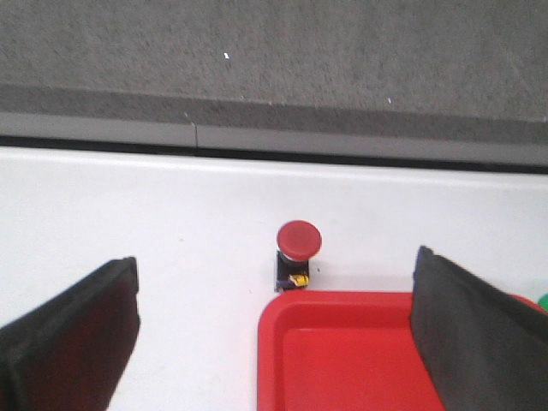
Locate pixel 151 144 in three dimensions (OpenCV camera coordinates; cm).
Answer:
(-14.6, -5.0, 50.0)

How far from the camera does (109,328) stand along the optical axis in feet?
0.300

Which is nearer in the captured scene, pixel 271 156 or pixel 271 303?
pixel 271 303

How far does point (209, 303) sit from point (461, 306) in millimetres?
327

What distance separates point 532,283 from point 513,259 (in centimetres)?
2.9

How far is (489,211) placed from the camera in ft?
1.606

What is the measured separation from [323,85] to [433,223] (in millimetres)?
197

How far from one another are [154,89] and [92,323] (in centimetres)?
37.6

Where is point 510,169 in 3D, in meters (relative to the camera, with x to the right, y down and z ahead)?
(0.297, -0.022, 0.533)

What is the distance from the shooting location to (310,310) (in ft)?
1.209

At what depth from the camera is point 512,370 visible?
72 mm

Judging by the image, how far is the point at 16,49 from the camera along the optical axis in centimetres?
45.2

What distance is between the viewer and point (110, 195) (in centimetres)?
45.8

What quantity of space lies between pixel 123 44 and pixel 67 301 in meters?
0.449

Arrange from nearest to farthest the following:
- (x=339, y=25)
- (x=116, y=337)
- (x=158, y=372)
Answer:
(x=116, y=337) < (x=158, y=372) < (x=339, y=25)

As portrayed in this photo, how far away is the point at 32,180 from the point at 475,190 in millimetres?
508

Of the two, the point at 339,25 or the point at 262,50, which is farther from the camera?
the point at 339,25

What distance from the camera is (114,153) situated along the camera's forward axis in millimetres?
497

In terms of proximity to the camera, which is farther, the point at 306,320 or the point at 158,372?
the point at 306,320

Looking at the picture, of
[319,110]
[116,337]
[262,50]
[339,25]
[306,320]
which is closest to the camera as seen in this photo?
[116,337]

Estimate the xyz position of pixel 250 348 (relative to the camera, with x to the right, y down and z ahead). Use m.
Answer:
(-0.021, 0.141, 0.366)

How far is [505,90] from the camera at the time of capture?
1.567ft

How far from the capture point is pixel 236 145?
50.0 centimetres
